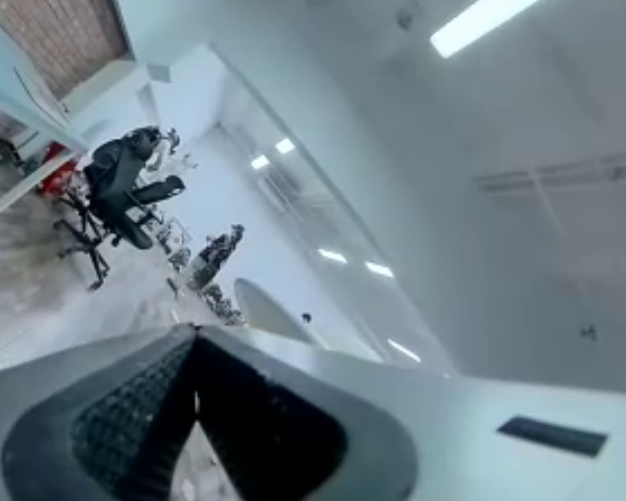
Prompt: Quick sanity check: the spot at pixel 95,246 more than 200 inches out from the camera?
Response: no

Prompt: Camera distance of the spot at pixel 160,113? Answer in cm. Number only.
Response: 394.5

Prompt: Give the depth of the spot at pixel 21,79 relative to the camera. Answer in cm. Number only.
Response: 86.4

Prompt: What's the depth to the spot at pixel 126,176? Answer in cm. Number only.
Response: 256.1

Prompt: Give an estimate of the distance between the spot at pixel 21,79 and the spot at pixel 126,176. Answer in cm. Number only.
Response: 176.1

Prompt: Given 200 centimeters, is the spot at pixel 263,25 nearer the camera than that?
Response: no

